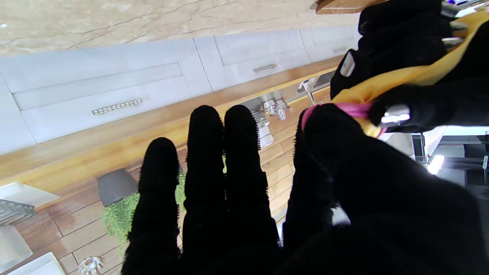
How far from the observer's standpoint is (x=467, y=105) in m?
0.105

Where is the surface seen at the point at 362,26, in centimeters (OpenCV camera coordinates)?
(9.1, -8.5, 15.9)

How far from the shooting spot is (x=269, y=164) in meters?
0.505

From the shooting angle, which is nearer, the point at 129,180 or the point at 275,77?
the point at 129,180

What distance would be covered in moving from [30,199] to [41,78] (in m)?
0.175

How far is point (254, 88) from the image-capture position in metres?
0.516

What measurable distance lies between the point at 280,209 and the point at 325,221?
410 mm

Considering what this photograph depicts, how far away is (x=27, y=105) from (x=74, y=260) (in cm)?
24.1

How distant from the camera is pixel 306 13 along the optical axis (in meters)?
0.491

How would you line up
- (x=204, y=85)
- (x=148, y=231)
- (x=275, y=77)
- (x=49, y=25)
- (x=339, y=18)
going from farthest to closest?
1. (x=339, y=18)
2. (x=275, y=77)
3. (x=204, y=85)
4. (x=49, y=25)
5. (x=148, y=231)

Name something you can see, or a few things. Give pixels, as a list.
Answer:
- pink band (353, 108)
- yellow cloth (401, 78)

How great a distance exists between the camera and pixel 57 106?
12.21 inches

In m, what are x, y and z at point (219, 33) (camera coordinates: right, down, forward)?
(-0.053, -0.217, 0.435)

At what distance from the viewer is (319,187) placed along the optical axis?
113 mm

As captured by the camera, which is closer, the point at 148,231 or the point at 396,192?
the point at 396,192

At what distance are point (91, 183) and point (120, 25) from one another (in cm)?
24.6

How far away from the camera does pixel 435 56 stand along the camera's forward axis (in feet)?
0.403

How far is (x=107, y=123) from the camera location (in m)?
0.349
